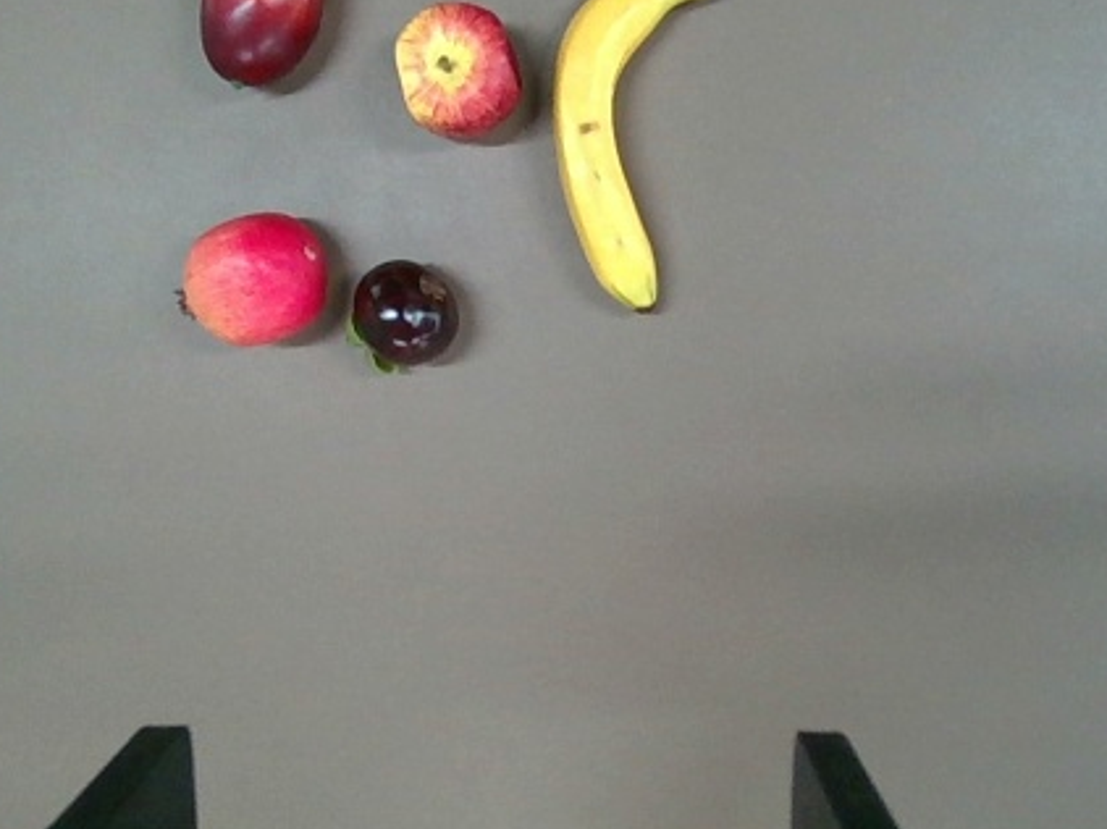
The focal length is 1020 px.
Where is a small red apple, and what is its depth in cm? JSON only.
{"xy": [457, 66], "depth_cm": 53.4}
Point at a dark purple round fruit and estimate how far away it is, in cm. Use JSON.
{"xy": [405, 316], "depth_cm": 56.6}
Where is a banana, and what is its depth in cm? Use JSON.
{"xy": [628, 9], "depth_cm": 55.2}
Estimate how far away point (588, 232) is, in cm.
56.6
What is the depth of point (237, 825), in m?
0.669
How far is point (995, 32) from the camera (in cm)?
56.9
